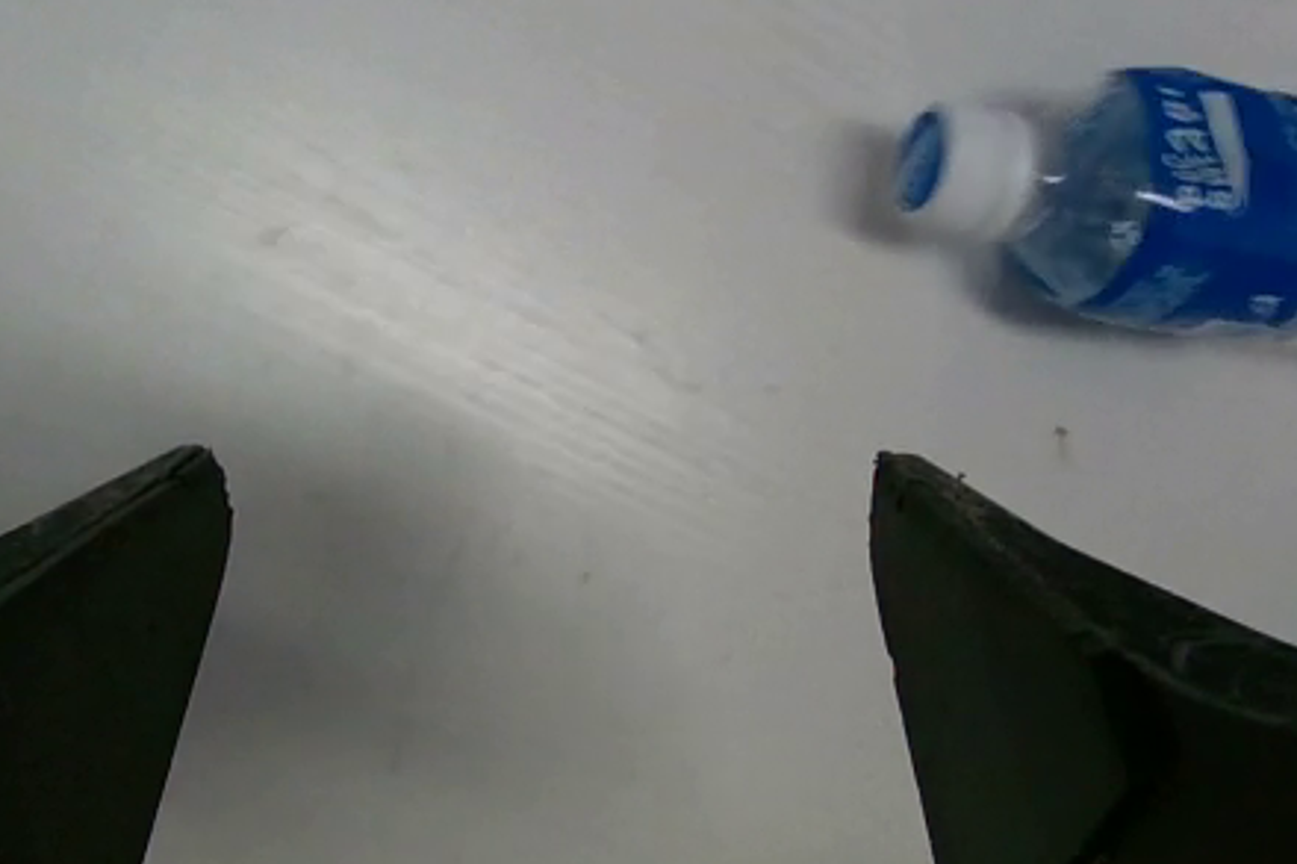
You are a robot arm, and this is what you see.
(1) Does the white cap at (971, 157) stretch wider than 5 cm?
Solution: no
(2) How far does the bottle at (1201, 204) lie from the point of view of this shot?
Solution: around 25.8 cm
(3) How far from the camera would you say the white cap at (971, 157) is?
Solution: around 26.6 cm
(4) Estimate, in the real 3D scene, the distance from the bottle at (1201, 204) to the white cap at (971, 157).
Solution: around 5.1 cm
